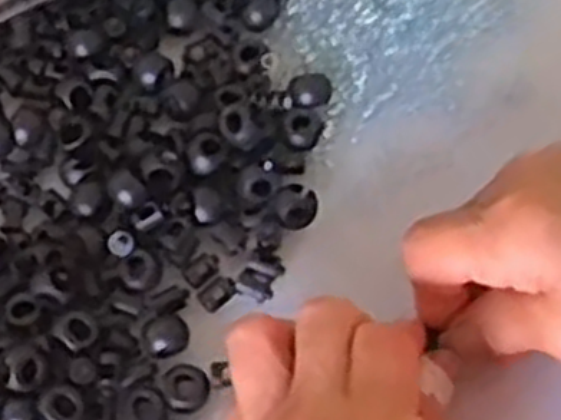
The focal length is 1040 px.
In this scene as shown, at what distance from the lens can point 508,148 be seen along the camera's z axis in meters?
0.429

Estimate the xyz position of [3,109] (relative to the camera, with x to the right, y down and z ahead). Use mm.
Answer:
(-115, -42, 430)

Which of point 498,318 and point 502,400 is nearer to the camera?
point 498,318

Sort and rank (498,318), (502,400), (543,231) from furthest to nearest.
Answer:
(502,400), (498,318), (543,231)

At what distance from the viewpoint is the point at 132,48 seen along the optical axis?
43.3 cm

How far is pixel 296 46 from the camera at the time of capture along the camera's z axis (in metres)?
0.442

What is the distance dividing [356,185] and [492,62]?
3.14 inches

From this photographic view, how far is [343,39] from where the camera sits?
1.418 feet

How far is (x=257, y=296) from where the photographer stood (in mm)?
393

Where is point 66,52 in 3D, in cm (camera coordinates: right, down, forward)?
(-9.0, -6.6, 43.5)

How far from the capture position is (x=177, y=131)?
0.419m

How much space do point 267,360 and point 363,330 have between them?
0.110 ft

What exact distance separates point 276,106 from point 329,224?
5.2 centimetres

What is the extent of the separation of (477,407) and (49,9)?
9.42 inches

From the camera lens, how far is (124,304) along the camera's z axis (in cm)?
39.1

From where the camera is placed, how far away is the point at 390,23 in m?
0.437

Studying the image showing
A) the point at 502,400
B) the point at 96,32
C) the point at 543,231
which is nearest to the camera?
the point at 543,231

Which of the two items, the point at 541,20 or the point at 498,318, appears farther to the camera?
the point at 541,20

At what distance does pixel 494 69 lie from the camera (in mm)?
438

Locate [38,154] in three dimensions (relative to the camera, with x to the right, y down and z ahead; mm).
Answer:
(-98, -23, 418)

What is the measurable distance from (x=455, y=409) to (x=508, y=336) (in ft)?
0.196

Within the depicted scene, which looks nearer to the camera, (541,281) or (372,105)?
(541,281)

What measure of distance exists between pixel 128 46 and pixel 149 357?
134mm
